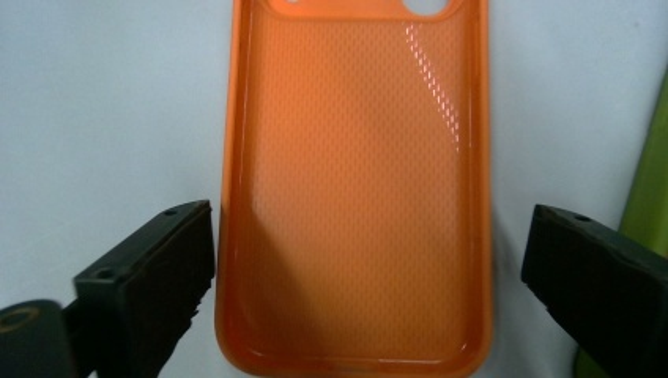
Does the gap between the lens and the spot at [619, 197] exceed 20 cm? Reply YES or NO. NO
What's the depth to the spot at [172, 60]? 11.2 cm
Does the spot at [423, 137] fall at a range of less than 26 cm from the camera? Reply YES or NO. YES
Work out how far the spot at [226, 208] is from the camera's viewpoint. 10.2 cm
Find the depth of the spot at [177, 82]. 11.1 cm
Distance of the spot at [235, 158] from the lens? 10.6 cm
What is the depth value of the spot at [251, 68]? 11.0 cm
